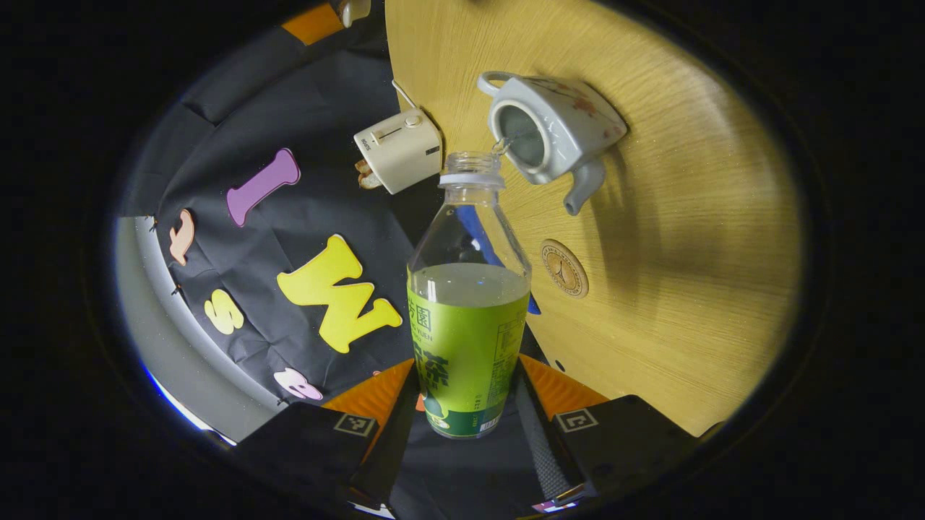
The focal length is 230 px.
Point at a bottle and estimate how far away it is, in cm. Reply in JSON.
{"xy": [467, 264], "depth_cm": 9.0}
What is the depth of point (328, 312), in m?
0.58
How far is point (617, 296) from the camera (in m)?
0.26
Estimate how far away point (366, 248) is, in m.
0.56
